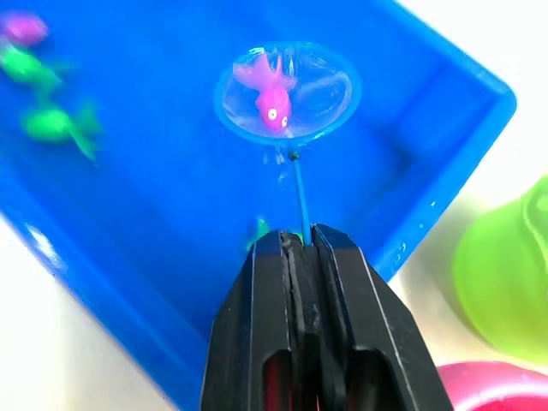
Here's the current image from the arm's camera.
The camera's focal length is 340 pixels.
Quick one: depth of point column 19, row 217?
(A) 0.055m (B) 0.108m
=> (B)
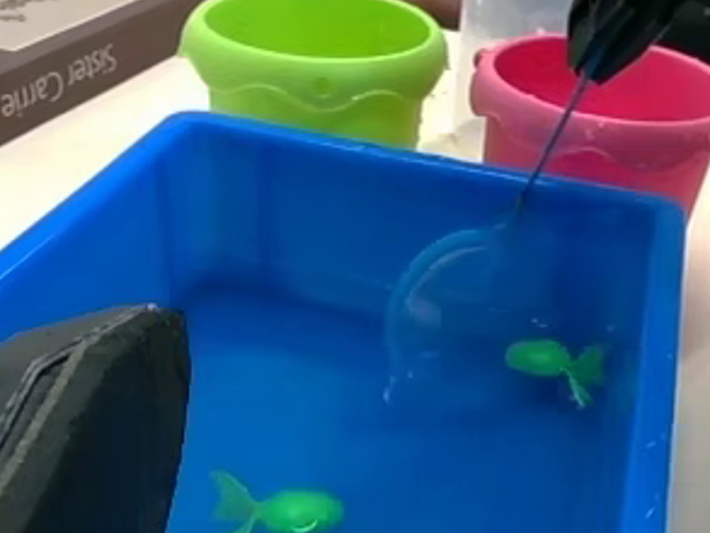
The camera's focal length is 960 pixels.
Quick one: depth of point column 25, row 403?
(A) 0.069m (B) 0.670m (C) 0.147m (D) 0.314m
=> (A)
